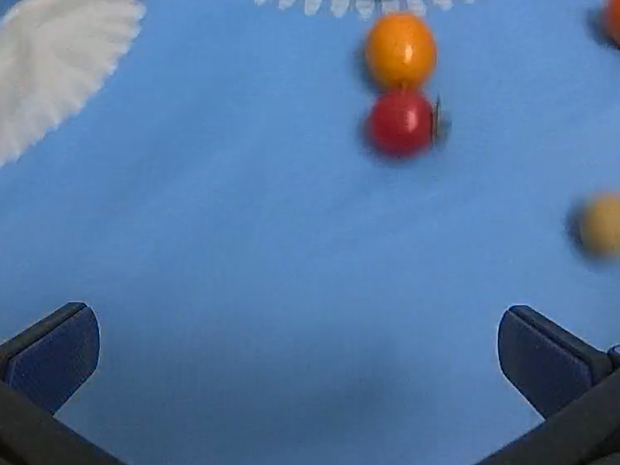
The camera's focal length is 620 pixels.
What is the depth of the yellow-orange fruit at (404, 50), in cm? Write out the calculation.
Real size ~ 3.6 cm
Edge pixels: (363, 53), (436, 48)
Size in pixels = sqrt((436 - 363)**2 + (53 - 48)**2) = 73 px
Depth = focal length * real size / size in pixels = 620 * 3.6 / 73 = 30.6 cm
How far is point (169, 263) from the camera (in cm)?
27.7
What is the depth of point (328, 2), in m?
0.347
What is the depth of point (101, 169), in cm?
31.0
